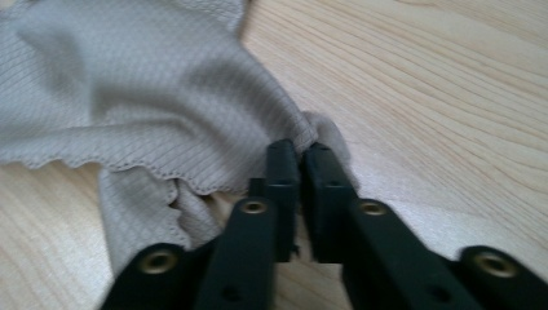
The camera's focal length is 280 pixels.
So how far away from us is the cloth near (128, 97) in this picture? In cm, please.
Roughly 10.5 cm.
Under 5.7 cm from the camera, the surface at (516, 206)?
No.
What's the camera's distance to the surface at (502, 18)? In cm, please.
About 14.6 cm from the camera.
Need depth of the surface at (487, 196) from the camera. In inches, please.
Looks like 4.4 in.
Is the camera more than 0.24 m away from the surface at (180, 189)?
No.
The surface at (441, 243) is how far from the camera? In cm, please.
About 10.4 cm.
